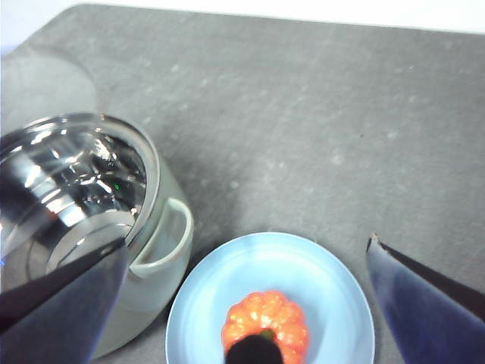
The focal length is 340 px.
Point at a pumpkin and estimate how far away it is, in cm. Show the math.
Position in the image: (265, 326)
Edge pixels: (227, 317), (307, 332)
Span in the image = sqrt((307 - 227)**2 + (332 - 317)**2) = 81 px
True span ~ 7.2 cm
Depth = focal length * true span / span in the image = 340 * 7.2 / 81 = 30.2 cm
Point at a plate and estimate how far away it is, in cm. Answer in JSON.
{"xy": [334, 287], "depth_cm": 36.1}
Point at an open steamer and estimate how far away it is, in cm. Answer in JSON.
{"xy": [68, 189], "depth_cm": 42.8}
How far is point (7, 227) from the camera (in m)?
0.39
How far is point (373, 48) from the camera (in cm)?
60.6
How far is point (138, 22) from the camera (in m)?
0.78
